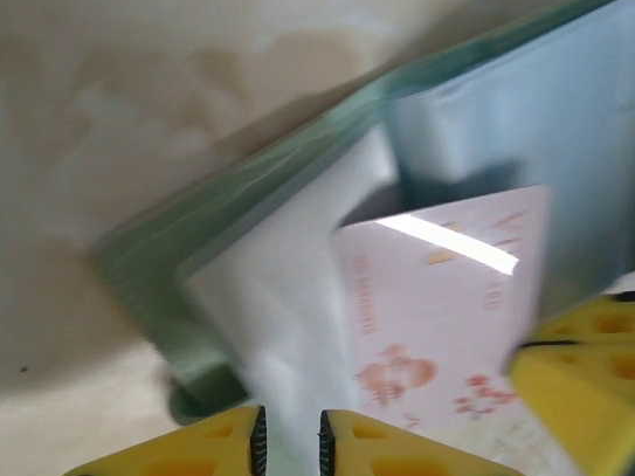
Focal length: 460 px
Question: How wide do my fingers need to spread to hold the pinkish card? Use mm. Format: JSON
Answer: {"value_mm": 56}

